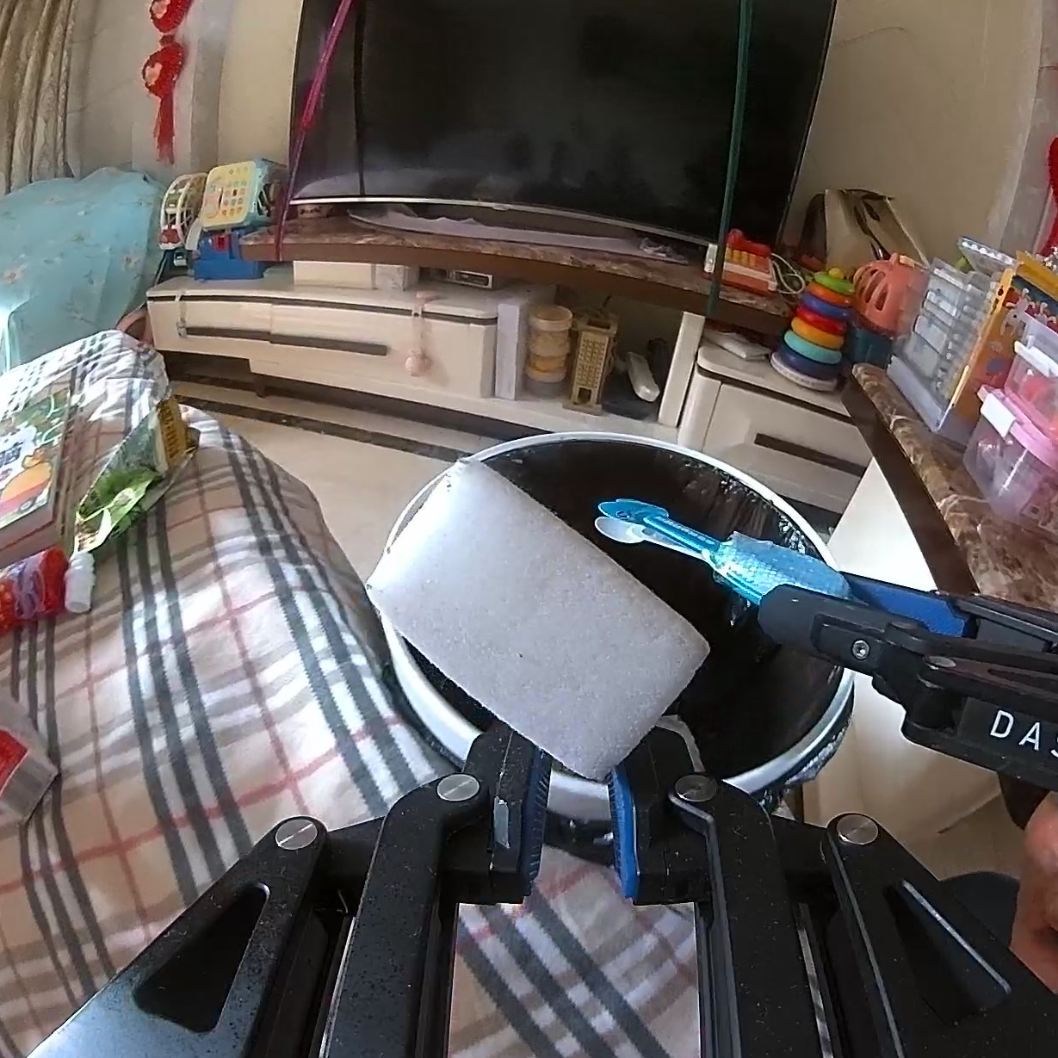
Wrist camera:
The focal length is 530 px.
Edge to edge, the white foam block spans 2.9 cm.
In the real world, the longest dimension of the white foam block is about 4.8 cm.
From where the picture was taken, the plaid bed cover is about 16.4 cm away.
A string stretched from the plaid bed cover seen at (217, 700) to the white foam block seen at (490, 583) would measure 16.0 cm.
